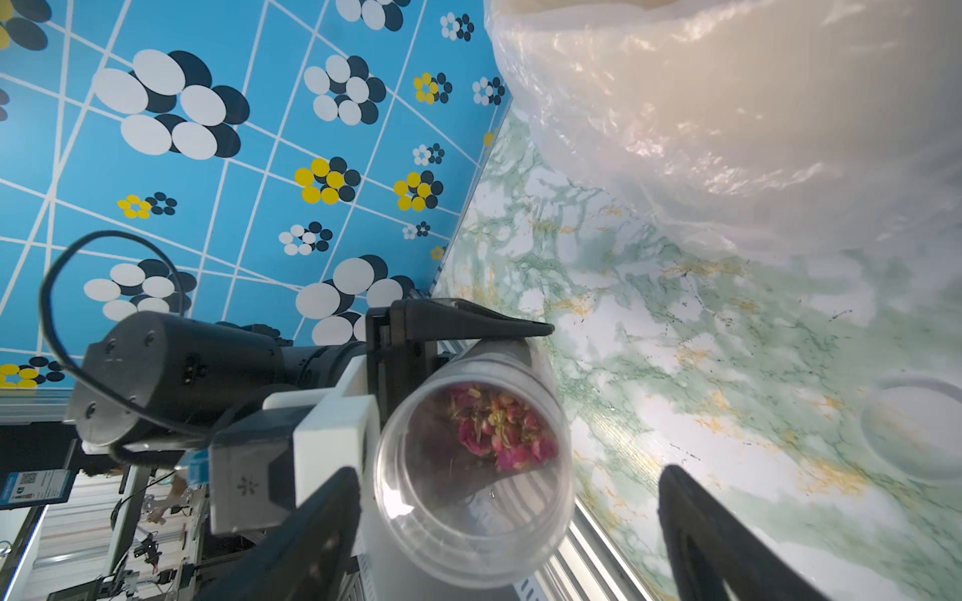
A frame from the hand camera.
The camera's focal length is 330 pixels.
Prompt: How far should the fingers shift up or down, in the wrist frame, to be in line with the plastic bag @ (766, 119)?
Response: It's 8.7 cm up.

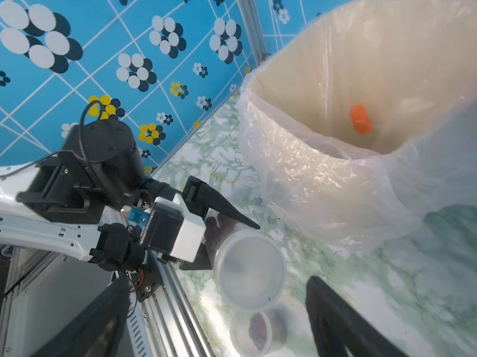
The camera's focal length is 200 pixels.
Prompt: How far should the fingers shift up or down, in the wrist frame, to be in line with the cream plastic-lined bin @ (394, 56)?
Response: It's 10.1 cm up.

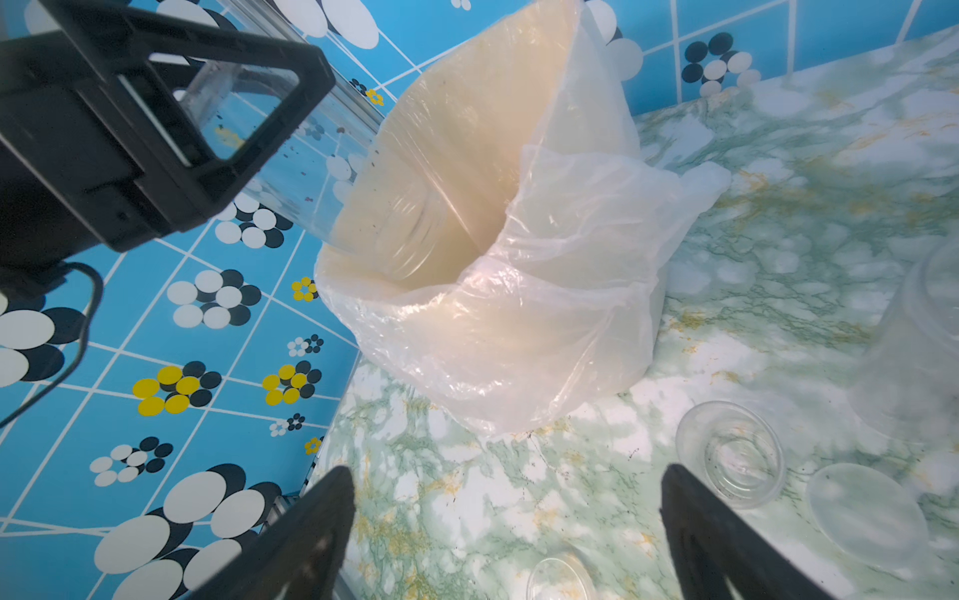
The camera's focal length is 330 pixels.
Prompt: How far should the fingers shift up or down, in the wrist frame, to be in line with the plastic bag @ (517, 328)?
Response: It's 0.8 cm up.

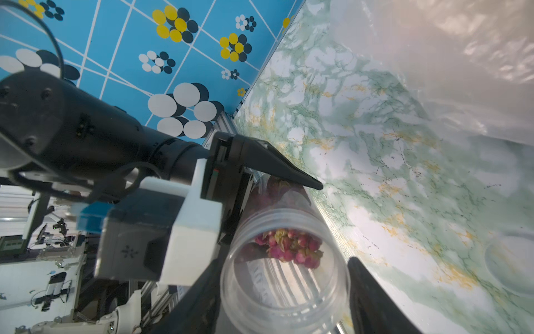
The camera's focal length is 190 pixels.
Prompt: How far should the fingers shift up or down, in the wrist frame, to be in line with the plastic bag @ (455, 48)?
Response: It's 9.5 cm up.

